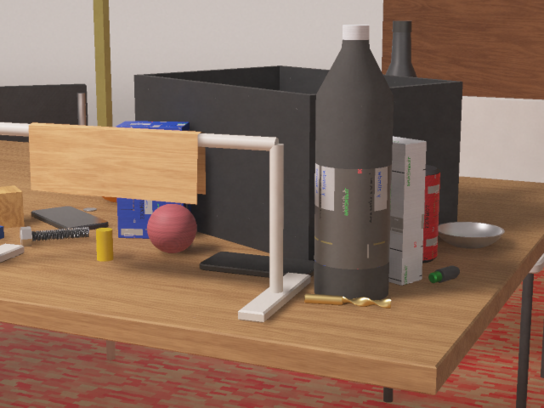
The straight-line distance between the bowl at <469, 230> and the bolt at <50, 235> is 59 centimeters.
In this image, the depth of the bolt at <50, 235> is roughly 142 centimeters.
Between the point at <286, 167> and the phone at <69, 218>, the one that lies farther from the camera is the phone at <69, 218>.
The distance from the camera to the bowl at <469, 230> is 146 centimeters.
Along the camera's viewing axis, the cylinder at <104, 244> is 133 centimeters out.
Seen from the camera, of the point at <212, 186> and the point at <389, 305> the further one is the point at <212, 186>.
